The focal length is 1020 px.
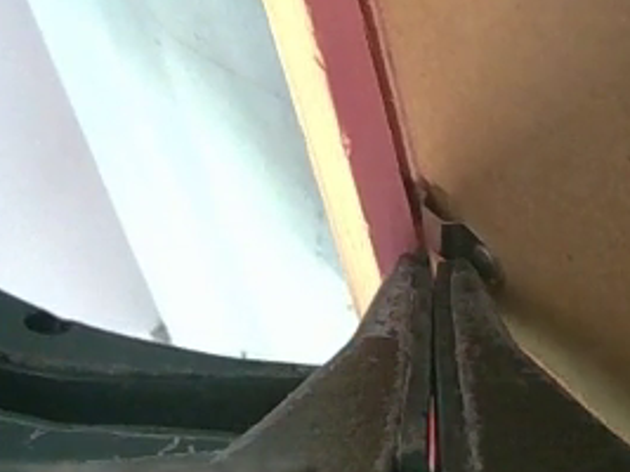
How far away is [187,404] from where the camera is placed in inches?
7.60

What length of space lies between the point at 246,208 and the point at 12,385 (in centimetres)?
11.5

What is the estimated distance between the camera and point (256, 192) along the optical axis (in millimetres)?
280

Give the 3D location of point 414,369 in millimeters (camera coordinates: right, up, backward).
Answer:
(10, -13, -102)

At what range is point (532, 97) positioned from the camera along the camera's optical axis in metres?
0.12

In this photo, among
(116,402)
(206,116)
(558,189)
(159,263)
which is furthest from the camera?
(159,263)

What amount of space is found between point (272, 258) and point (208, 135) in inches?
1.61

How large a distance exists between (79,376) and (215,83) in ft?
0.33

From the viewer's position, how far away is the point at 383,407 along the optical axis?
0.09m

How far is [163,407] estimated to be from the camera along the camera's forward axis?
19.3 centimetres

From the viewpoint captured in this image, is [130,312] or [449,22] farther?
[130,312]

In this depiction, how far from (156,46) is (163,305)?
31.4cm

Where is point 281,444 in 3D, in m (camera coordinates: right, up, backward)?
(-0.002, -0.017, -0.084)

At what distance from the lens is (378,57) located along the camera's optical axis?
14.3 centimetres

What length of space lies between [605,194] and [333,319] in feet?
0.52

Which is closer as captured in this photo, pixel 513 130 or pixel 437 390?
pixel 437 390

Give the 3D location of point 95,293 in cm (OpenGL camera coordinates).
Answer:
(-14.5, -3.7, -71.2)

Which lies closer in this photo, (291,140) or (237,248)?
(291,140)

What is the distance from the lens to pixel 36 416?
197 millimetres

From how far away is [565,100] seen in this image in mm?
112

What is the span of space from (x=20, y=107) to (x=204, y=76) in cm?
38.7

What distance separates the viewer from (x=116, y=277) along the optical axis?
2.345 ft

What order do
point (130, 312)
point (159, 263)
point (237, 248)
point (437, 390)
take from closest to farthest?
1. point (437, 390)
2. point (237, 248)
3. point (159, 263)
4. point (130, 312)
